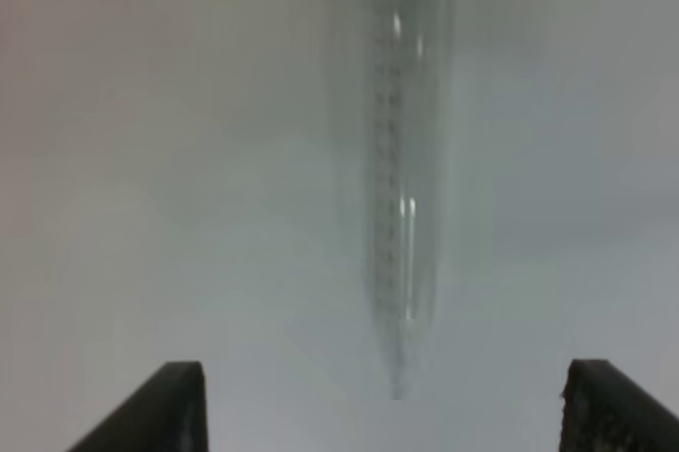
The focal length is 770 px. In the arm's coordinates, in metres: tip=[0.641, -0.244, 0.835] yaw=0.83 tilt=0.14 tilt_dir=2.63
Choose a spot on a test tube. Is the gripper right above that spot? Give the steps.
Test tube: pixel (403, 167)
Where the gripper would land: (369, 246)
Offset right in the image ≈ 0.009 m
Offset up in the image ≈ 0.022 m
Image right, in the arm's axes = (cos(yaw), sin(yaw)) = (cos(0.83), sin(0.83)) = (0.675, 0.738)
Image up, in the arm's axes = (-sin(yaw), cos(yaw)) = (-0.738, 0.675)
Move = offset right × image right + offset up × image up = 0.009 × (0.675, 0.738) + 0.022 × (-0.738, 0.675) = (-0.010, 0.021) m
Target = tip + move = (0.641, -0.244) + (-0.010, 0.021) = (0.631, -0.223) m
Length of the move = √((-0.010)² + 0.021²) = 0.023 m
Lined up (within 0.02 m)? 0.023 ≥ 0.02, so no
